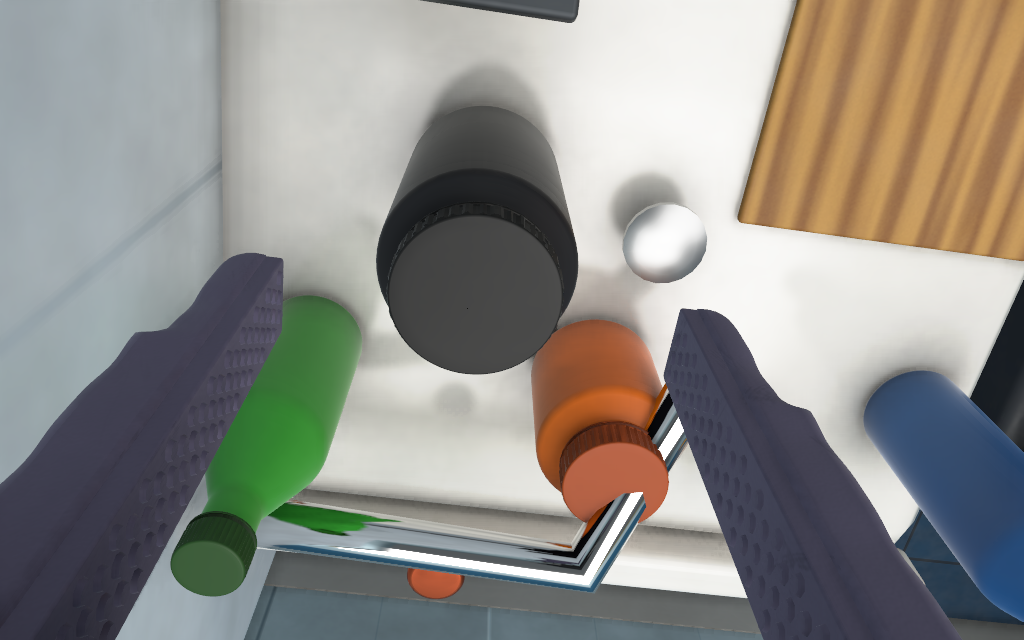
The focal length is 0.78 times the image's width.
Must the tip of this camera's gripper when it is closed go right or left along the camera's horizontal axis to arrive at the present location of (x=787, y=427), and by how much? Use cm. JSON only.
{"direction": "right", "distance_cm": 5.0}

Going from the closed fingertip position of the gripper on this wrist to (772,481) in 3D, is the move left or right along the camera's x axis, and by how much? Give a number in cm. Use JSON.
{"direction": "right", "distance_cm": 4.3}

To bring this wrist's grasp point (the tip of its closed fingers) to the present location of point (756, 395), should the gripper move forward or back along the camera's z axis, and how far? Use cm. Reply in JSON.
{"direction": "back", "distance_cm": 3.3}

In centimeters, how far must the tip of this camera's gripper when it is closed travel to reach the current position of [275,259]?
4.3

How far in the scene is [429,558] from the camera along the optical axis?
448 millimetres

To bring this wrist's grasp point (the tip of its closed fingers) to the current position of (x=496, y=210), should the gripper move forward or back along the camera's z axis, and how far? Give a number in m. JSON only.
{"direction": "forward", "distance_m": 0.157}

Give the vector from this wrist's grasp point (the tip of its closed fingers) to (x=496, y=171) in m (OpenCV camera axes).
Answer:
(0.000, -0.064, 0.178)

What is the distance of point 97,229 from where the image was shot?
33.5cm

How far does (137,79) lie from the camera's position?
0.36 metres

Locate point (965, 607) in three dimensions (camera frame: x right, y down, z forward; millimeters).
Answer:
(1024, 649, 1820)

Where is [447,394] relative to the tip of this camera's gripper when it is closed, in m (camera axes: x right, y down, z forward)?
(-0.039, 0.052, 0.396)

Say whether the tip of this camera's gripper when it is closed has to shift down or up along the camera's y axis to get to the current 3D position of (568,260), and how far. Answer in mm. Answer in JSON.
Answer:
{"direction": "up", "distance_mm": 26}

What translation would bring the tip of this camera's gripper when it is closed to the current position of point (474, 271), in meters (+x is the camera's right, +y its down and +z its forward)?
(-0.009, -0.020, 0.162)

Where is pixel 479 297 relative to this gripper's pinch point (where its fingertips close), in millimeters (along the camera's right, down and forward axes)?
(-7, -9, 167)

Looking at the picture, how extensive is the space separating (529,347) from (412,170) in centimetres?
11.2

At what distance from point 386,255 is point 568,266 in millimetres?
81

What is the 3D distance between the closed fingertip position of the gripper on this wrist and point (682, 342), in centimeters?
4.1

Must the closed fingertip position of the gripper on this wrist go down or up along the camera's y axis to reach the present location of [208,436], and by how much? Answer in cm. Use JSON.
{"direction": "down", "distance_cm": 1.8}

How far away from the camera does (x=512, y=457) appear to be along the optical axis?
1.928 feet

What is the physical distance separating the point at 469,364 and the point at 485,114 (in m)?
0.17
